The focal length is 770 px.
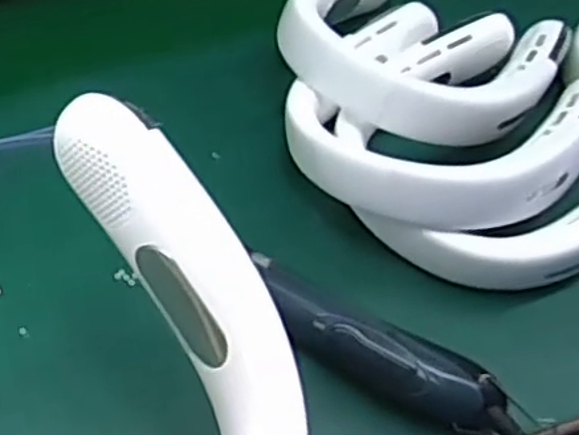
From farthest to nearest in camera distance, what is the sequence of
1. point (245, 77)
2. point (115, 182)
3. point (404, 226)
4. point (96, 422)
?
point (245, 77) > point (404, 226) > point (96, 422) > point (115, 182)

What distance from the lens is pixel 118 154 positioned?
311 mm

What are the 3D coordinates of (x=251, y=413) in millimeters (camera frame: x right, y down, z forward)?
(-17, 79, 318)

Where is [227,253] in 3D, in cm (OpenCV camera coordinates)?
(-2.7, 1.5, 32.8)

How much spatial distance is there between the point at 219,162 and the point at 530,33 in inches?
10.23

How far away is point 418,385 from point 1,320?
257 mm

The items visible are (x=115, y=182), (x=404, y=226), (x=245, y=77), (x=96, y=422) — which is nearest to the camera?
(x=115, y=182)

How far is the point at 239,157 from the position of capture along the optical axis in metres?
0.595

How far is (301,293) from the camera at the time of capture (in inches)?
19.31

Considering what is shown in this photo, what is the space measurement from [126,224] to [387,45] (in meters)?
0.364

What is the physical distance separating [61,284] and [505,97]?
0.327 metres

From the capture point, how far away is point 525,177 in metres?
0.524

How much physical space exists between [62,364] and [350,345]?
0.175m

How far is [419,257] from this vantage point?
547 mm

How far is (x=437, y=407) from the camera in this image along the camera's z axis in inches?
18.61

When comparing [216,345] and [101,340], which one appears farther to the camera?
[101,340]

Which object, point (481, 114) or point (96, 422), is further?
point (481, 114)

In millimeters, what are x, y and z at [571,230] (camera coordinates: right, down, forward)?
(173, 7, 547)

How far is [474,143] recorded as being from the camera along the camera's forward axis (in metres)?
0.570

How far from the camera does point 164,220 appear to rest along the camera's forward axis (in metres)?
0.317

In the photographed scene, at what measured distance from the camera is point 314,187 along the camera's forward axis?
1.838 ft

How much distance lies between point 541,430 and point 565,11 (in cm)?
37.0

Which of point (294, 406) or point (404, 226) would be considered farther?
point (404, 226)
